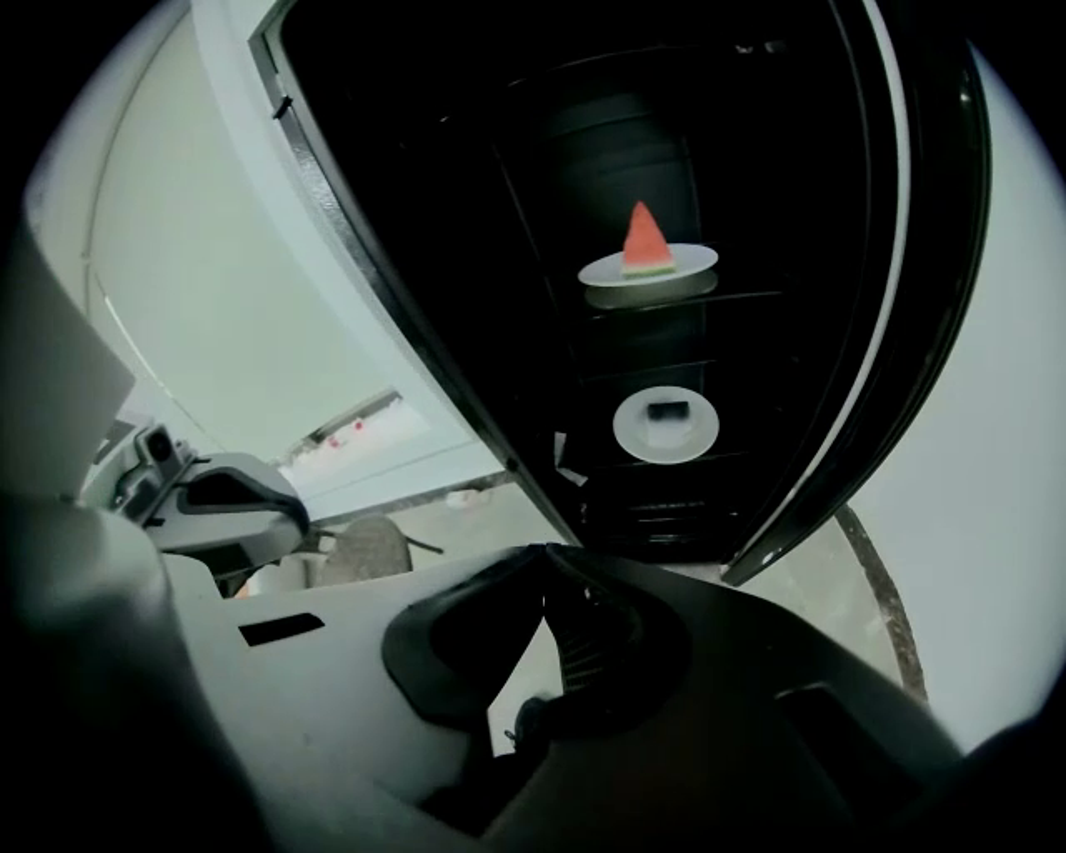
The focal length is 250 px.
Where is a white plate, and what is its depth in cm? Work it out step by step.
Position in the image: (630, 419)
Edge pixels: (613, 425), (718, 425)
Span in pixels = 718 - 613 = 105 px
True span: about 14.9 cm
Distance from the camera = focal length * true span / span in pixels = 250 * 14.9 / 105 = 35.5 cm
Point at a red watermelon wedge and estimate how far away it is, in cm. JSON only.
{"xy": [645, 255], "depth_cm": 19.7}
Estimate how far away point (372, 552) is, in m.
0.463
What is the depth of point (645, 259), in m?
0.198
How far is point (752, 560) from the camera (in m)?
0.349
